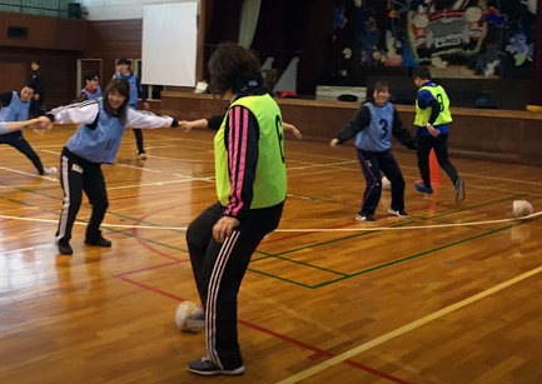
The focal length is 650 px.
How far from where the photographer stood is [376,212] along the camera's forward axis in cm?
793

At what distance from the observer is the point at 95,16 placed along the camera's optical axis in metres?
22.4

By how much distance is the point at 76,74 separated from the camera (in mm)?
23071

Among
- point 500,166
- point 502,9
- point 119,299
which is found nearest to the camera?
point 119,299

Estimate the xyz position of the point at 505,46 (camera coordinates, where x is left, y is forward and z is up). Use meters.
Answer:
(-5.96, 17.08, 3.72)

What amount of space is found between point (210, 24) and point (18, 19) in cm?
668

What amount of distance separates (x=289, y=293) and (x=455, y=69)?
14.8 m

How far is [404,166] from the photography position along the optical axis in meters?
12.6

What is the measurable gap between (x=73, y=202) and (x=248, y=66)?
111 inches

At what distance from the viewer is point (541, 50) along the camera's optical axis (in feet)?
44.1

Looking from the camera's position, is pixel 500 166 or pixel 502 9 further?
pixel 502 9

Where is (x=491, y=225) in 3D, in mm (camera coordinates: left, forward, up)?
(-2428, 7451, -370)

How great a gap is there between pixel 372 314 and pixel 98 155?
8.44 feet

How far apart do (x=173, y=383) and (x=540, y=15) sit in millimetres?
12520

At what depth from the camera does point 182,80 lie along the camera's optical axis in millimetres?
19555

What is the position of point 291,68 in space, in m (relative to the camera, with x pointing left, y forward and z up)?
(-0.65, 21.53, 4.09)

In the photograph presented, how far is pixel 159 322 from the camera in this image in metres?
4.07

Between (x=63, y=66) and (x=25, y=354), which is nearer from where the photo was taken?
(x=25, y=354)

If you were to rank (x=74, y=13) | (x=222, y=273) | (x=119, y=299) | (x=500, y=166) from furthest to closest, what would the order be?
(x=74, y=13) → (x=500, y=166) → (x=119, y=299) → (x=222, y=273)

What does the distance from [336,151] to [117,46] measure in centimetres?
1045

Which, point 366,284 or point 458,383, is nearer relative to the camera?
point 458,383

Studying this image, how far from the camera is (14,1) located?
21.1 metres

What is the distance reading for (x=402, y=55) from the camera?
19.1 meters
